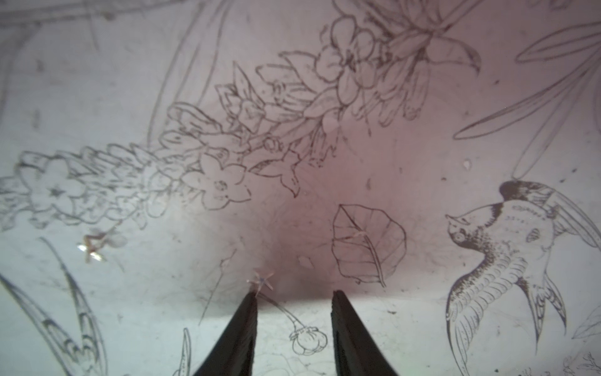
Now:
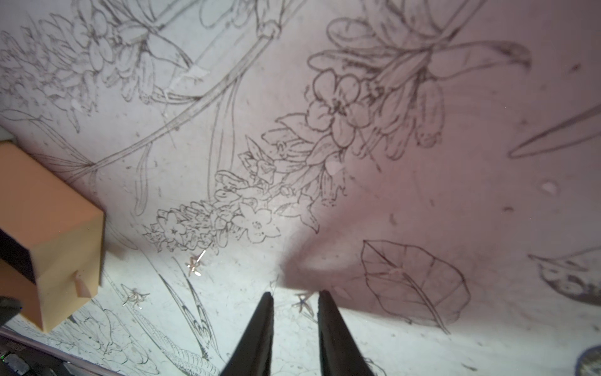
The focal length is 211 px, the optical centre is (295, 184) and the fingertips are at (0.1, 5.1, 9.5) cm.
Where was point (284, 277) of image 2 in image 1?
[242, 252]
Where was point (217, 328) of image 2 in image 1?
[113, 342]
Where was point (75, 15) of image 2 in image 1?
out of view
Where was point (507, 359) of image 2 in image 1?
[416, 299]
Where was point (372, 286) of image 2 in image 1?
[336, 252]
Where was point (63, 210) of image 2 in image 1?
out of view
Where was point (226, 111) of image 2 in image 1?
[212, 19]
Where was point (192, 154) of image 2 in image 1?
[133, 67]
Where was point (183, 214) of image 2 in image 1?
[87, 163]
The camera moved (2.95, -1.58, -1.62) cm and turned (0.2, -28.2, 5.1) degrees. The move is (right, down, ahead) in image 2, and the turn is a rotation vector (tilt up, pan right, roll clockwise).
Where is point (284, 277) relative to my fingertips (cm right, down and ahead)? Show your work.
Match in image 1: (242, 252)
Lens distortion: small
Corrected for the turn = (242, 252) rotated by (-0.2, 28.2, -5.1) degrees = (354, 253)
Shift in x = 354 - 284 = 70 px
Pixels from centre = 354 - 295 = 59 px
Depth = (focal length · move right - pixels from centre · move ahead) / shift = (211 · 2.95 - 59 · (-1.62)) / 70 = (622.45 - (-95.58)) / 70 = 718.03 / 70 = 10.3 cm
Right of the camera ≈ -0.5 cm
Down from the camera ≈ 4.3 cm
Offset = (right, down, depth) - fingertips = (-0.5, 4.3, 10.3) - (0.1, 5.1, 9.5) = (-0.6, -0.8, 0.8) cm
Between the fingers? maybe
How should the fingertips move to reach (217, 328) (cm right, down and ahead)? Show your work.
Match in image 1: (113, 342)
Lens distortion: small
Corrected for the turn = (113, 342) rotated by (-0.2, 28.2, -5.1) degrees = (258, 317)
Shift in x = 258 - 217 = 41 px
Pixels from centre = 258 - 295 = -37 px
Depth = (focal length · move right - pixels from centre · move ahead) / shift = (211 · 2.95 - (-37) · (-1.62)) / 41 = (622.45 - 59.94) / 41 = 562.51 / 41 = 13.7 cm
Right of the camera ≈ -5.1 cm
Down from the camera ≈ 8.7 cm
Offset = (right, down, depth) - fingertips = (-5.1, 8.7, 13.7) - (0.1, 5.1, 9.5) = (-5.2, 3.6, 4.2) cm
Between the fingers? no
